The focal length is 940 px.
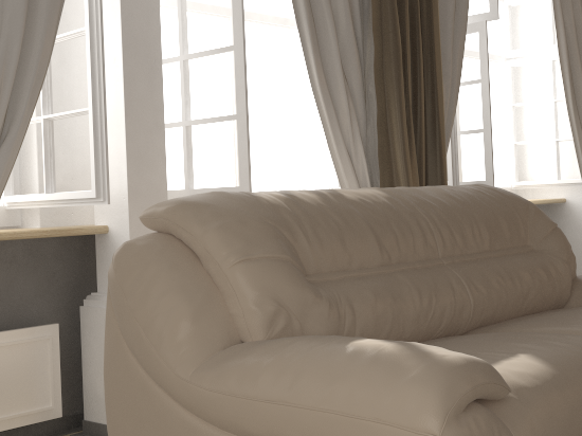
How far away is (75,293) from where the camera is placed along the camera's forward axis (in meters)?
3.68

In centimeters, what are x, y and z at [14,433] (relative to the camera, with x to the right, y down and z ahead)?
(-103, 80, 344)

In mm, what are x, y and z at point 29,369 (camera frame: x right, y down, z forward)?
(-954, 554, 3373)

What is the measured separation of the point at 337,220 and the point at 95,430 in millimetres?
1477

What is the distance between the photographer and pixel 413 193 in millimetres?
3095

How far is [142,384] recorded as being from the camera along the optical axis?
2.26 metres

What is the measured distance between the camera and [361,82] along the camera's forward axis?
12.9 ft

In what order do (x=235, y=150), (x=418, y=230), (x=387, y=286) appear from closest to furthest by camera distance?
(x=387, y=286), (x=418, y=230), (x=235, y=150)

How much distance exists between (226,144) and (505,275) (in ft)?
6.31

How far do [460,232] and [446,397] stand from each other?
1336mm

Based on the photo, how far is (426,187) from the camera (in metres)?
3.27

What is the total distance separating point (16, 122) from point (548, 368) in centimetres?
157

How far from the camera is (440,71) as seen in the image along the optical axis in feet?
14.0

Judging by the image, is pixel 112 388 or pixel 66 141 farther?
pixel 66 141

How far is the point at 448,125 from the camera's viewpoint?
4512mm

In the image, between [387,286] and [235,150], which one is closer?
[387,286]

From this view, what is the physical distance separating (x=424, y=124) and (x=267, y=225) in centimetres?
204

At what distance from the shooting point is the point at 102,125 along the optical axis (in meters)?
3.08

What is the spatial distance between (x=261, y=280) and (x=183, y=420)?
0.37 m

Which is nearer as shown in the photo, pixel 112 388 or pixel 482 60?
pixel 112 388

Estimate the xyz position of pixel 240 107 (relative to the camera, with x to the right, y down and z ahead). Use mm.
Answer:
(-195, -429, 3627)

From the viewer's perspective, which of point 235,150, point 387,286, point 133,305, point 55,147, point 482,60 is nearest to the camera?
point 133,305

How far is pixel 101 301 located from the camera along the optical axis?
3.48 metres
